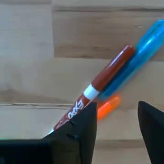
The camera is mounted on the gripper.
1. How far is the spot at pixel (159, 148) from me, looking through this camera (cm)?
6.8cm
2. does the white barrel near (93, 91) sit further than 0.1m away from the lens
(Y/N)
Y
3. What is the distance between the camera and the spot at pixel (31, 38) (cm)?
13.0cm
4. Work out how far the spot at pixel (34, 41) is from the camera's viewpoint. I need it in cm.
13.1cm
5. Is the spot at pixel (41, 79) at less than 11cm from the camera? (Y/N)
N
